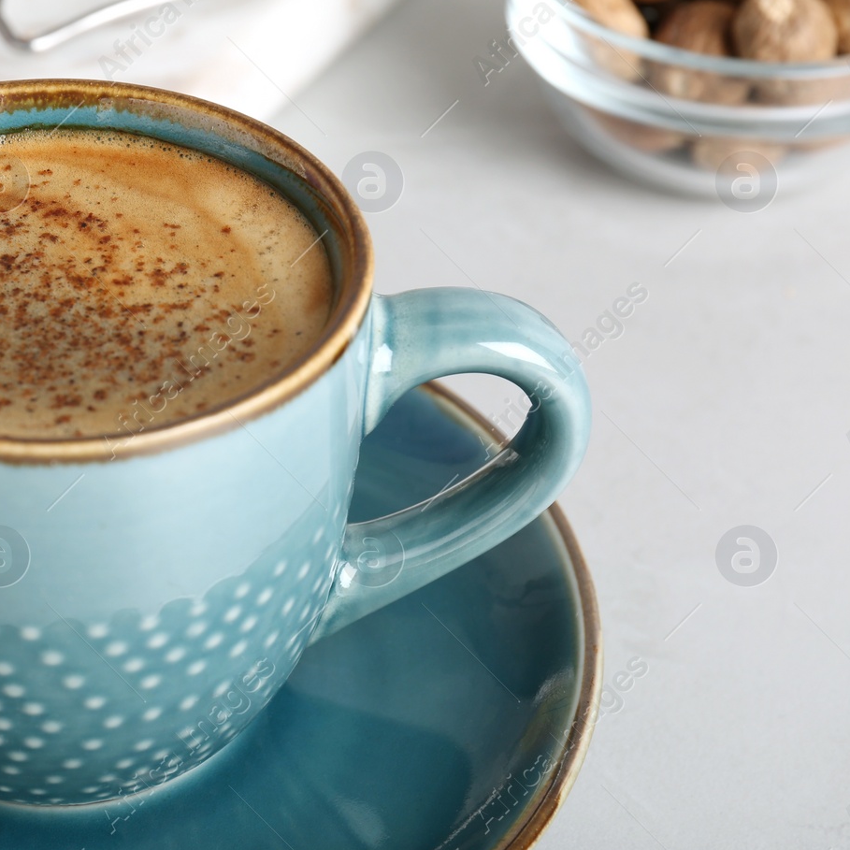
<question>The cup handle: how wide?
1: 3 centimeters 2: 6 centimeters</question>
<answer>1</answer>
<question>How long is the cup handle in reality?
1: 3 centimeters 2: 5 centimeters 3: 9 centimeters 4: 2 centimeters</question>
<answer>2</answer>
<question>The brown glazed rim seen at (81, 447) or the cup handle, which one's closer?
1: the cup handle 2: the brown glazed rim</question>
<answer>2</answer>
